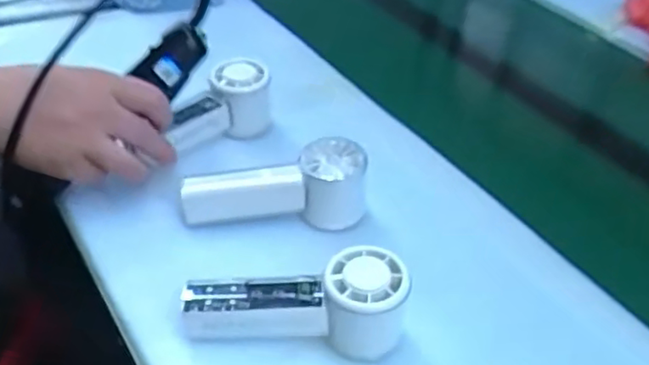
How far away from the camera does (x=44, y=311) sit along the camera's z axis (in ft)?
4.226

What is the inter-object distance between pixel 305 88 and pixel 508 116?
1.599 ft

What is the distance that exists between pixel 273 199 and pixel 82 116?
15.9 cm

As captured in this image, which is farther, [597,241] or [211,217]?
[597,241]

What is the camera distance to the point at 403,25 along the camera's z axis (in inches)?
40.77

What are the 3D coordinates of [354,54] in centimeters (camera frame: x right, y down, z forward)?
(5.2, -22.2, 112.8)

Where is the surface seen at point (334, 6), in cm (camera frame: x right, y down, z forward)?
(1.6, -28.9, 106.4)

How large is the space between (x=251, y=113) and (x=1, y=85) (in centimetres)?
21.4

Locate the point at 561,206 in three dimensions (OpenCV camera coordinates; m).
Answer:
(0.427, 0.044, 1.168)

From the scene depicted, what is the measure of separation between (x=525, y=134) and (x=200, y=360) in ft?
2.748

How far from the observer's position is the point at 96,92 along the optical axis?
1.626 feet

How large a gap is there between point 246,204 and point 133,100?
121 mm

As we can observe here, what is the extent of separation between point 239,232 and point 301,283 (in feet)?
0.366

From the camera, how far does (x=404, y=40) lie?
3.456 feet

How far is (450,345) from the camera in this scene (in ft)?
1.518

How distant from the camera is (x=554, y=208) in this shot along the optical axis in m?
1.172

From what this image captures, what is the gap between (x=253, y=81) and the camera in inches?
23.54

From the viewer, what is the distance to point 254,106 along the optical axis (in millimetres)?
609

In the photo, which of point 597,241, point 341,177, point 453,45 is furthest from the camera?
point 597,241

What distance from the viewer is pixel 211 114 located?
1.961 ft

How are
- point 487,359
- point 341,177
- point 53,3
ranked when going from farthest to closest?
point 53,3
point 341,177
point 487,359

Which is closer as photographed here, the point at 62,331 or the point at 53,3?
the point at 53,3

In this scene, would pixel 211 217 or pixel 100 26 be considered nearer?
pixel 211 217
